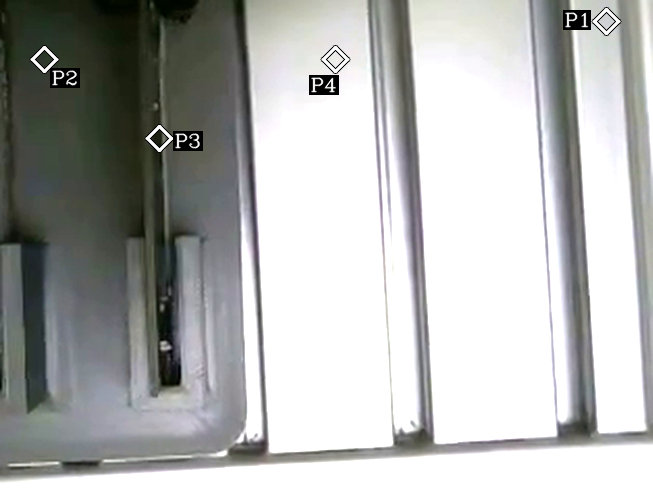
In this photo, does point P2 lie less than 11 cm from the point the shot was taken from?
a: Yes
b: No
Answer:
b
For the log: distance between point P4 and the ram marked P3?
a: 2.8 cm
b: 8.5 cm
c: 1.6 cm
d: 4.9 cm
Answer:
d
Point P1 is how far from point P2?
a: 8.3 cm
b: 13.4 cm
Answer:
b
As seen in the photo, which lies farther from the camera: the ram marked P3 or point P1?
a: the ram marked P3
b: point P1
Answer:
b
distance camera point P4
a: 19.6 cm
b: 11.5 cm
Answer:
a
